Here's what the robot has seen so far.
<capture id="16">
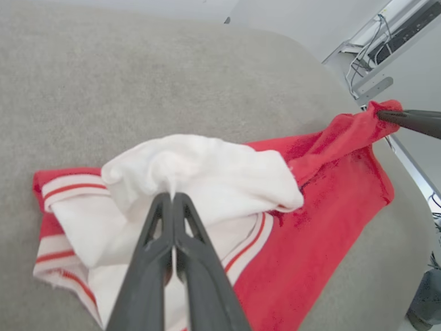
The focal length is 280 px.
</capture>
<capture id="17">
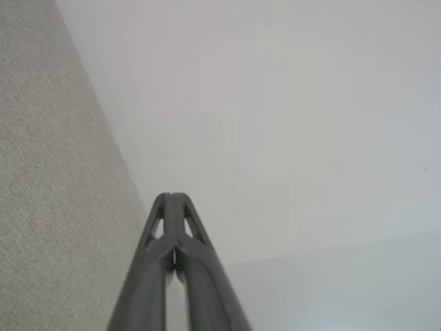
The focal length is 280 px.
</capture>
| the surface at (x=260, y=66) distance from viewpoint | 22.4 inches. |
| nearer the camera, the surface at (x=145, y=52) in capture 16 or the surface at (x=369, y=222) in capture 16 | The surface at (x=145, y=52) in capture 16. |
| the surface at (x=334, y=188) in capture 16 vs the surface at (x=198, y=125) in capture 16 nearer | The surface at (x=198, y=125) in capture 16. |
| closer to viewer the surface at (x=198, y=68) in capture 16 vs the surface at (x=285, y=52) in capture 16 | The surface at (x=198, y=68) in capture 16. |
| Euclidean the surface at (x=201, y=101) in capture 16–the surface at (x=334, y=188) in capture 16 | 7.3 inches. |
